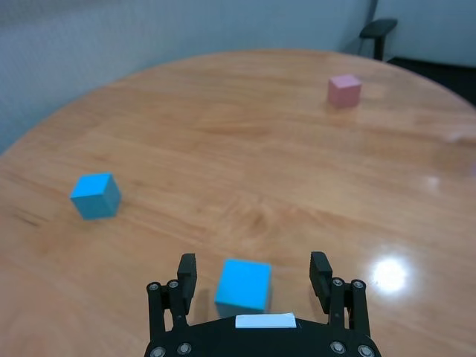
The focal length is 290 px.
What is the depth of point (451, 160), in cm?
28.2
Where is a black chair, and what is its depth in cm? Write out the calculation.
Pixel: (378, 30)
Edge pixels: (362, 29), (385, 39)
Apparent size = sqrt((385 - 362)^2 + (39 - 29)^2) = 25 px
True size ≈ 9.2 cm
Depth = focal length * true size / apparent size = 290 * 9.2 / 25 = 106.7 cm
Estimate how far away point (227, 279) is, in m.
0.178
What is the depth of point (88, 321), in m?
0.200
